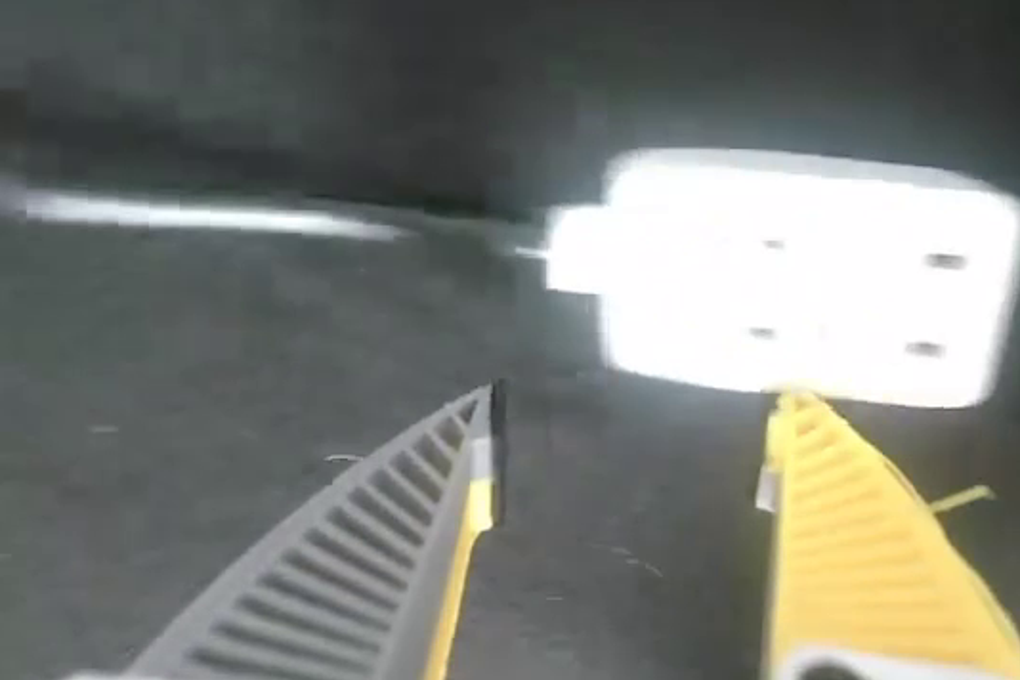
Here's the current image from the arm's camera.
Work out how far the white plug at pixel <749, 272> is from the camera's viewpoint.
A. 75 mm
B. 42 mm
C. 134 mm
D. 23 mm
C. 134 mm

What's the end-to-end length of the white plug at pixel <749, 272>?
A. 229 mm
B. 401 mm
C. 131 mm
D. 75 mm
D. 75 mm

